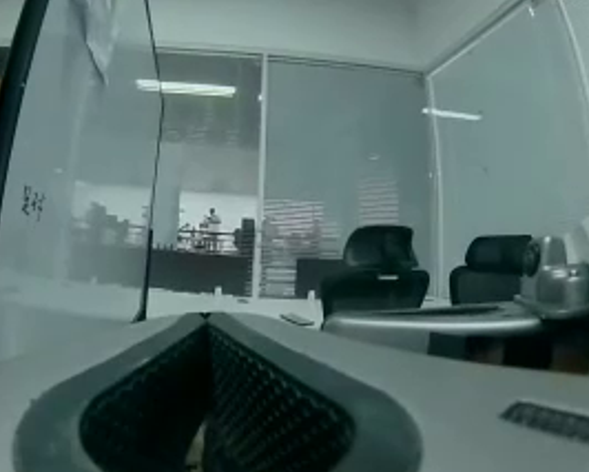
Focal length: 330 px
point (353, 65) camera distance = 7.4 feet
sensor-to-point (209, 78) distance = 6.6 feet
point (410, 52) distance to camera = 7.8 feet
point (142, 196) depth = 3.3 feet
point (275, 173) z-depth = 7.1 feet
